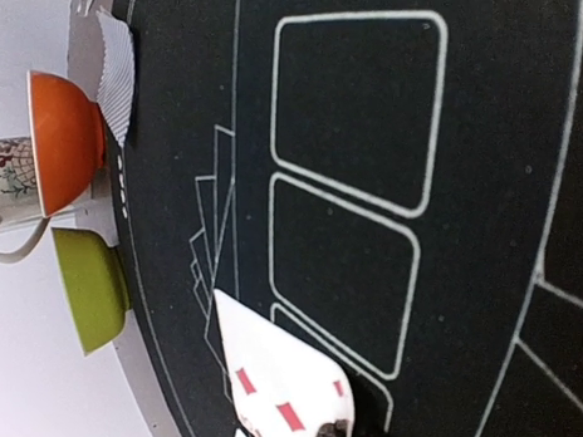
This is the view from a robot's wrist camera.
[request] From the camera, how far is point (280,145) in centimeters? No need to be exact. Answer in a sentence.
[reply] From the lens, point (280,145) is about 10 cm away.
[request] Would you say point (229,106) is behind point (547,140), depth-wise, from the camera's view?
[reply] yes
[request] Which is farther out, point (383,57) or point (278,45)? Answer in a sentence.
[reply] For point (383,57) versus point (278,45), the deeper object is point (278,45).
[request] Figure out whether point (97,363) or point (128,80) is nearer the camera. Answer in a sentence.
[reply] Point (128,80) and point (97,363) differ in depth, and the closer of them is point (128,80).
